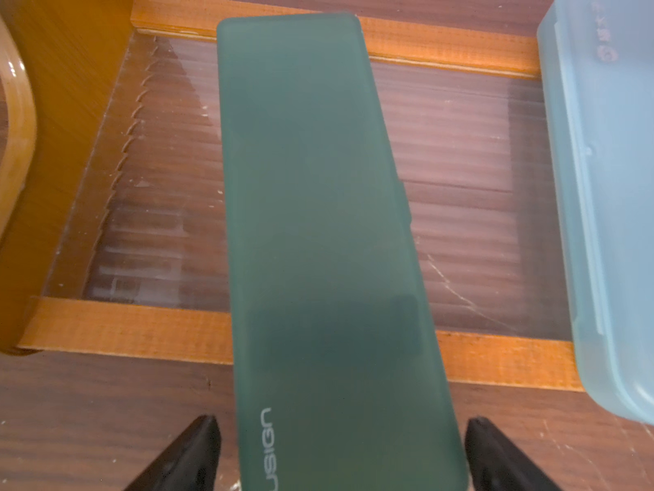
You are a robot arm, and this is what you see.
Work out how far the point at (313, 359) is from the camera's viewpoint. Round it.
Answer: approximately 0.09 metres
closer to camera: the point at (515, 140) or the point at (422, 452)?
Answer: the point at (422, 452)
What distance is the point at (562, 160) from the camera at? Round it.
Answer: approximately 0.13 metres
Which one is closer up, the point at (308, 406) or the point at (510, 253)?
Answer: the point at (308, 406)
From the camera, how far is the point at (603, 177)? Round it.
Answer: approximately 0.11 metres
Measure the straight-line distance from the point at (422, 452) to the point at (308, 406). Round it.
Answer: approximately 0.04 metres
